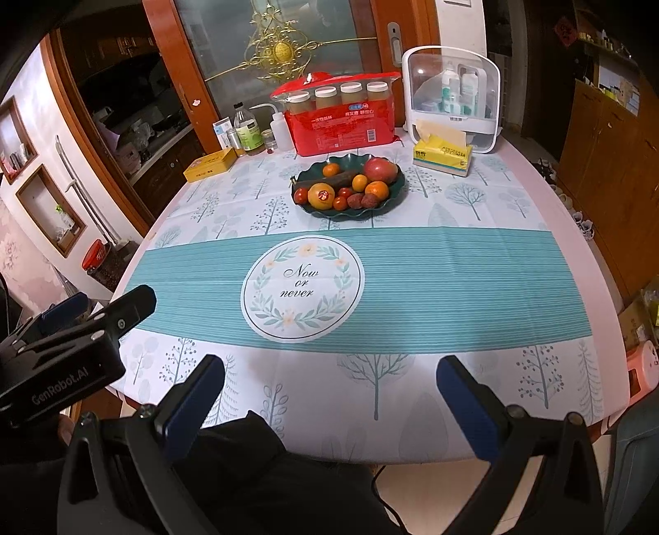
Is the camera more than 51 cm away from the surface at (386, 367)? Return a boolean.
false
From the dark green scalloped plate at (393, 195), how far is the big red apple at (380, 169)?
Looks like 6.0 cm.
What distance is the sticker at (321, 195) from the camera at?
45.5 cm from the camera.
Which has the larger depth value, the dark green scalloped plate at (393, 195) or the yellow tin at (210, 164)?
The yellow tin, by depth.
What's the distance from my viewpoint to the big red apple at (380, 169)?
Around 45.7 cm.
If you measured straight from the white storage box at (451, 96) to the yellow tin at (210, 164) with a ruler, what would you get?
Close to 77.3 cm.
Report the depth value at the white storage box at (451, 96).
About 48.3 cm.
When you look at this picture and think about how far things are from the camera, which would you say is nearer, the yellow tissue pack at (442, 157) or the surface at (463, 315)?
The surface at (463, 315) is closest.
